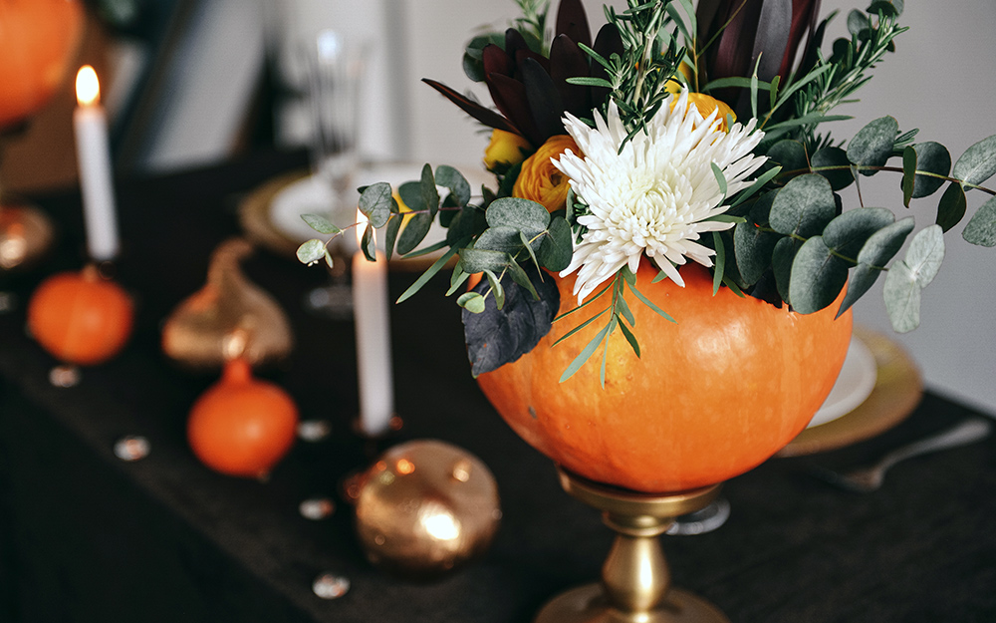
* **depth at the white plate at <849, 384>:** 96.7 cm
* **distance between the gold ornament ball at <426, 509> and the orange pumpkin vase at <674, 386>:** 22.1 cm
* **proximity winner the gold pear ornament vs the white chrysanthemum flower at <651, 188>:** The white chrysanthemum flower
* **depth of the gold charger plate at <876, 405>:** 95.2 cm
* **the gold ornament ball camera distance:** 80.9 cm
